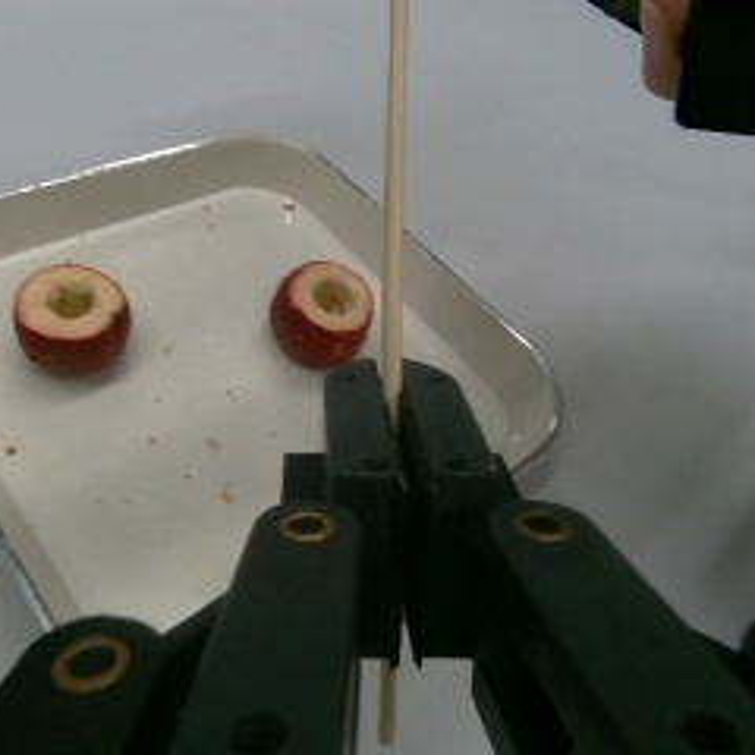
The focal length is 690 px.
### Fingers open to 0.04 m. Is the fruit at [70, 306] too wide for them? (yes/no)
No.

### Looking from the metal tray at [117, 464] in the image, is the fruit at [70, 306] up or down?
Up.

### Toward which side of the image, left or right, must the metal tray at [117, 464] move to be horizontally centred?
Right.

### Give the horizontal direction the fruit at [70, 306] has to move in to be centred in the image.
Right.

